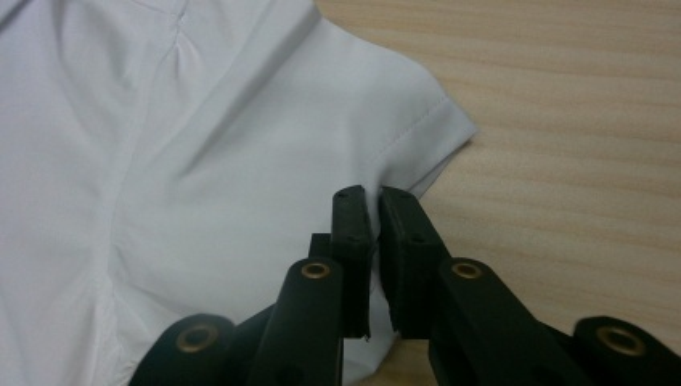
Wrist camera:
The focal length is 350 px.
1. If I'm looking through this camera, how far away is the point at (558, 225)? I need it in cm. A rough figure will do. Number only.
11
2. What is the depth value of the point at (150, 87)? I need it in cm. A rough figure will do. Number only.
14
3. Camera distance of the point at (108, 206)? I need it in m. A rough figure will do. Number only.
0.13
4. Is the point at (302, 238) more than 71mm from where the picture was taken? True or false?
true
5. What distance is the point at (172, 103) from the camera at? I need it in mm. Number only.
139
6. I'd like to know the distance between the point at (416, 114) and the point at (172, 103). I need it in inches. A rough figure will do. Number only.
4
